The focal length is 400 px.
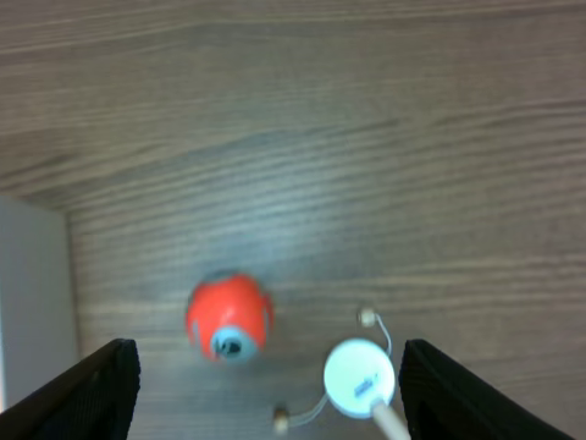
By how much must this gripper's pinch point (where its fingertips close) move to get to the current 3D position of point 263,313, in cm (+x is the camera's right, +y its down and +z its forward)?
(-1.2, 2.5, 15.7)

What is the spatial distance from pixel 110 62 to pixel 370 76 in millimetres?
217

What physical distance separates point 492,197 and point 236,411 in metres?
0.256

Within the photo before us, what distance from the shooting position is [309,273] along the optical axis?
0.305m

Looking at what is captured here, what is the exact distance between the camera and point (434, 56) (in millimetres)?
337

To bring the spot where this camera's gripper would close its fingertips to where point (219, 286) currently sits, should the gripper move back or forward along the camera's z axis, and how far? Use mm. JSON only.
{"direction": "forward", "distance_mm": 156}

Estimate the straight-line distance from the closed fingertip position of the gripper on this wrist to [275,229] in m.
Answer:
0.215

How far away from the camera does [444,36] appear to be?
34.1 centimetres

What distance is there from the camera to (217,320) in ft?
0.785

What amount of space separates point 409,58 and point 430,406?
0.315 meters

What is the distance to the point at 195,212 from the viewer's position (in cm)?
30.5

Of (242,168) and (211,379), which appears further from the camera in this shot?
(242,168)

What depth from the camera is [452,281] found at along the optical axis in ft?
1.022

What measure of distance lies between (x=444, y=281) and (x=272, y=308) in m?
0.133

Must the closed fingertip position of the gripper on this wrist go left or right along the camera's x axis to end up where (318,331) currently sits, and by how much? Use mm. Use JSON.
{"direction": "right", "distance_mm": 26}

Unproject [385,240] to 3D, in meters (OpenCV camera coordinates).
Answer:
(0.070, 0.015, 0.312)

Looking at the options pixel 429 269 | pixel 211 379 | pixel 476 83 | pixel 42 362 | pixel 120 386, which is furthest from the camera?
pixel 476 83

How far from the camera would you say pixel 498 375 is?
304 millimetres

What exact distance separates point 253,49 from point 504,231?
249 millimetres

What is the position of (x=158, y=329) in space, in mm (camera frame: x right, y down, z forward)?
(-102, 82, 291)

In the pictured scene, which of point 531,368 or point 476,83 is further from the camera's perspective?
point 476,83

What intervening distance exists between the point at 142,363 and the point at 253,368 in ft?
0.272

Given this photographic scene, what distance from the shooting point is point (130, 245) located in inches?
11.74

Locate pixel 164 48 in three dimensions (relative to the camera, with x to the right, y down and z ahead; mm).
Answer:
(-108, -144, 323)

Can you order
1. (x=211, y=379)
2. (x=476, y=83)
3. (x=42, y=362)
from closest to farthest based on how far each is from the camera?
(x=42, y=362), (x=211, y=379), (x=476, y=83)

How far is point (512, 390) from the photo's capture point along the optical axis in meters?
0.303
